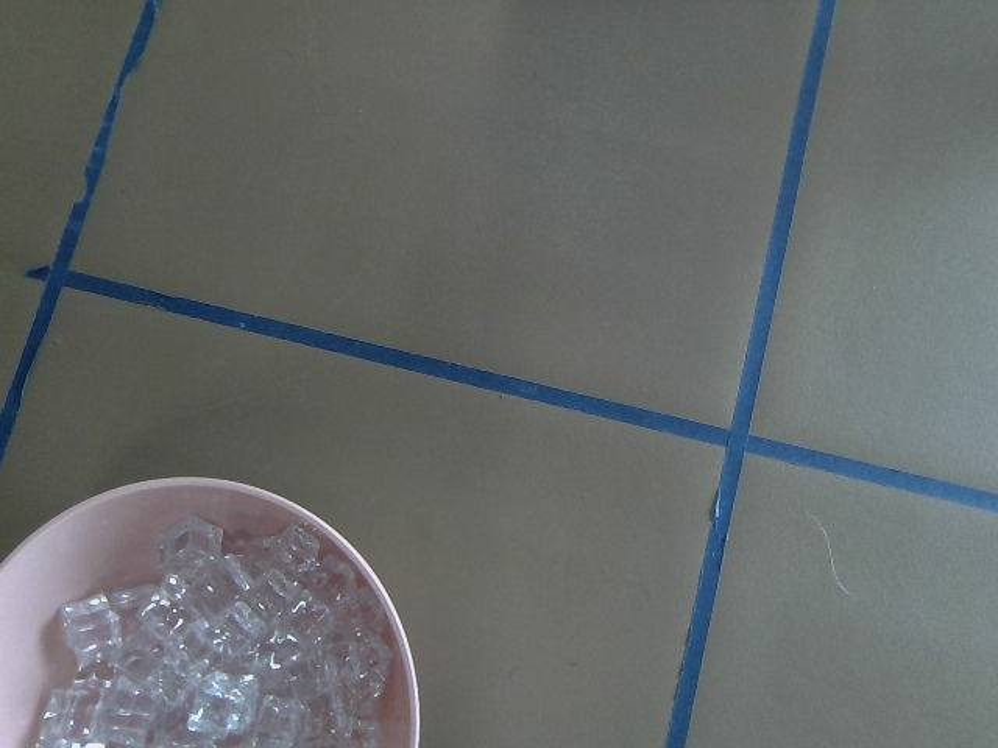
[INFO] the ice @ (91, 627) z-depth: 13.7 inches
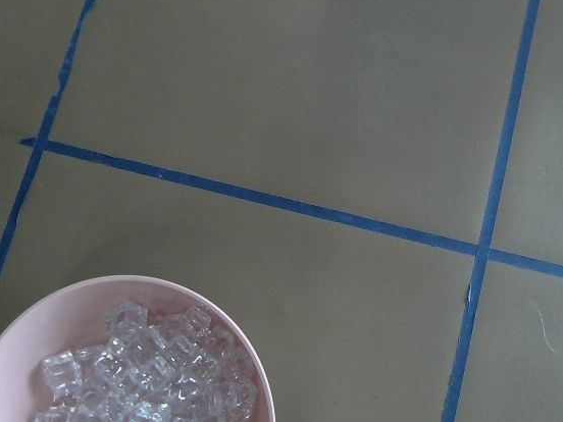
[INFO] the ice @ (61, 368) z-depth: 13.8 inches
